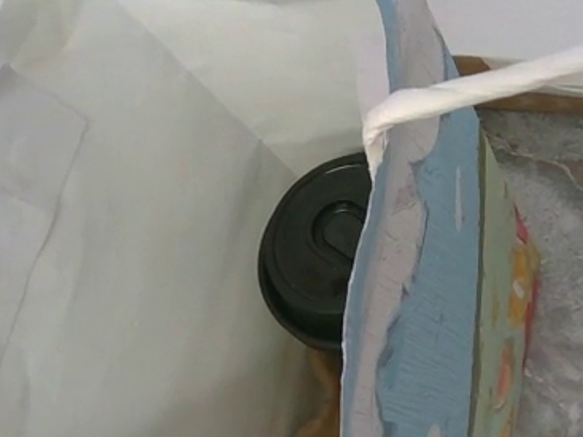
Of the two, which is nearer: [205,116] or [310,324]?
[310,324]

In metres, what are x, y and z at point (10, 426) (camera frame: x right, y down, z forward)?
(-0.088, 0.065, 0.193)

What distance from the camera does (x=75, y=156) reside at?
0.221m

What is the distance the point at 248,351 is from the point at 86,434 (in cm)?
8.3

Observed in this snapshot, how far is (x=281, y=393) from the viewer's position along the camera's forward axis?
0.946 ft

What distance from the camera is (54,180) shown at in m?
0.215

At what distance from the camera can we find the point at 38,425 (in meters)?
0.200

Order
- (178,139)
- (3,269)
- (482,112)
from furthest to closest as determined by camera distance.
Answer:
1. (482,112)
2. (178,139)
3. (3,269)

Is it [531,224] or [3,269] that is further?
[531,224]

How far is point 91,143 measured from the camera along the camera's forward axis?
0.743 feet

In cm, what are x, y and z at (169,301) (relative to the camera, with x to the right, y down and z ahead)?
(-4.8, 3.3, 24.5)

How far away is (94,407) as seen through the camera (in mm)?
216

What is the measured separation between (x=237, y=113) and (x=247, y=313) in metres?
0.087

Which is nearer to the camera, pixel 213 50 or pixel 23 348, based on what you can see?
pixel 23 348

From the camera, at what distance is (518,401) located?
31.1cm

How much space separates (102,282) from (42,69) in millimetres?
74

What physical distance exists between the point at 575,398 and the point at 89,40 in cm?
27.5

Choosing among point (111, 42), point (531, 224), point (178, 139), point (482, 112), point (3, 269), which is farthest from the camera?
point (482, 112)

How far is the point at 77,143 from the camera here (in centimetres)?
22.2

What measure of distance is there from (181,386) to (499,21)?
26.4 centimetres

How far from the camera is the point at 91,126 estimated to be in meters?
0.227

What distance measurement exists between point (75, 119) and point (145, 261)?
5.6cm

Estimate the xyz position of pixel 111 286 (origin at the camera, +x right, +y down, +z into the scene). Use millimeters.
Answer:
(-64, 25, 227)
